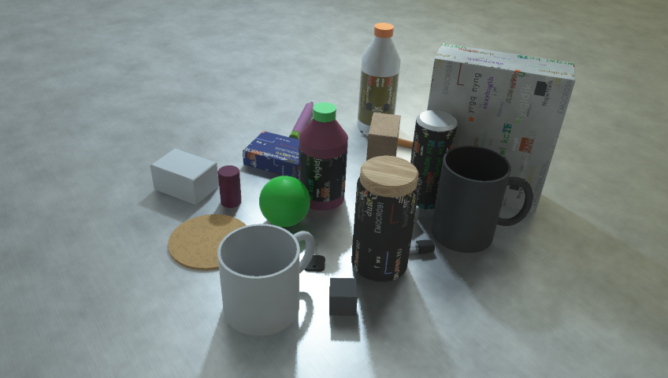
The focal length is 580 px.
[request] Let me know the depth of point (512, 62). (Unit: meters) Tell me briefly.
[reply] Around 0.736 meters.
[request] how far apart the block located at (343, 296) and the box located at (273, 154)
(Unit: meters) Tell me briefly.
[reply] I'd say 0.305 meters.
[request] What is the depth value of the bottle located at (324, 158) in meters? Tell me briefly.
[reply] I'd say 0.753 meters.
